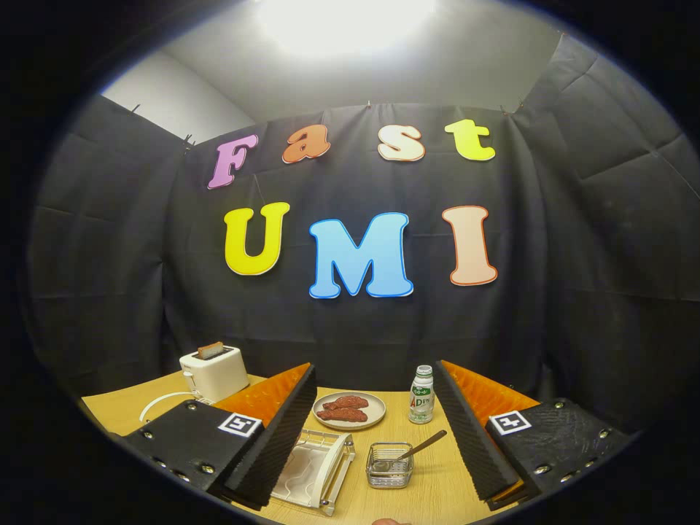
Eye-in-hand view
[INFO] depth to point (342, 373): 719 millimeters
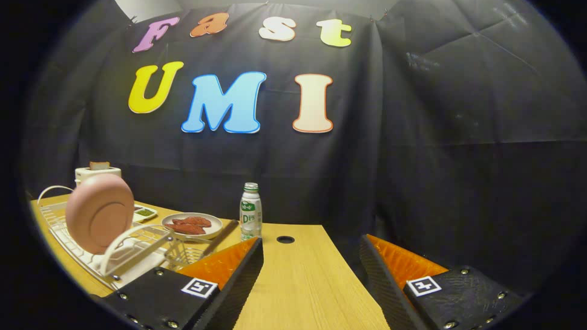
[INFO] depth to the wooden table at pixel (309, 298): 233 millimeters
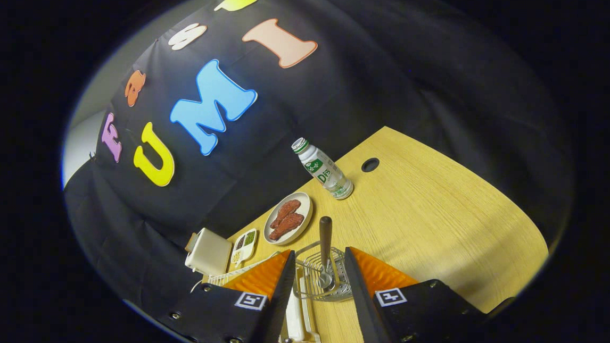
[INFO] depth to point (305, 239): 392 millimeters
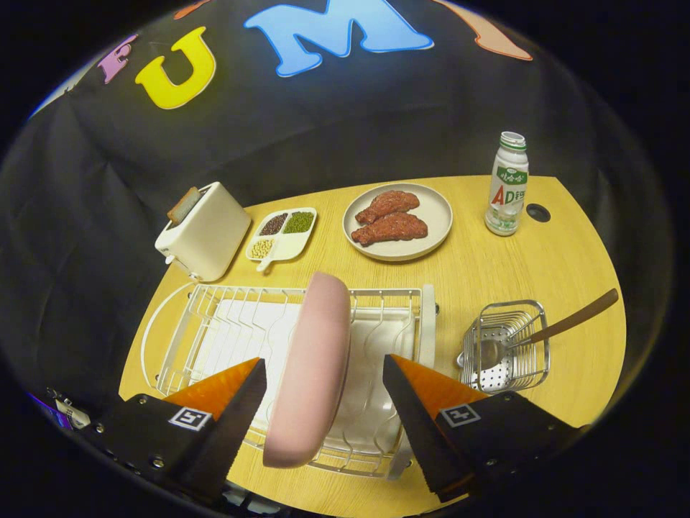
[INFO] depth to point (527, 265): 277 millimeters
